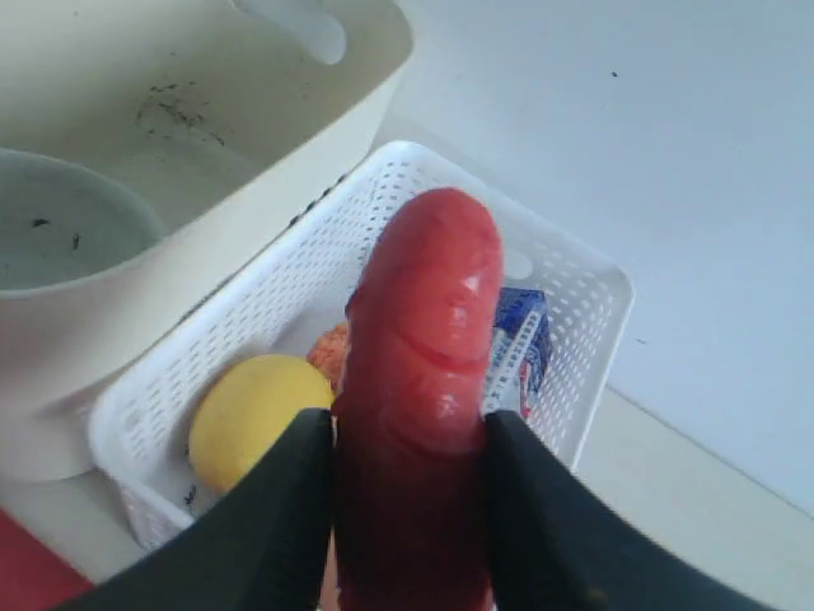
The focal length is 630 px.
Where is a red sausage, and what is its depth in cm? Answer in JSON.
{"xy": [425, 368], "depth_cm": 10.0}
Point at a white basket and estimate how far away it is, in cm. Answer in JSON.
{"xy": [598, 295], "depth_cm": 31.7}
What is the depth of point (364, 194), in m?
0.322
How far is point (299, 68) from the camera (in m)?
0.350
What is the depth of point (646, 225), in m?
0.308
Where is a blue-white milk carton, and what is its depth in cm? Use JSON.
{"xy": [523, 334], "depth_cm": 30.4}
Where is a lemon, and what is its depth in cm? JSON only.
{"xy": [255, 415], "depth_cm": 24.4}
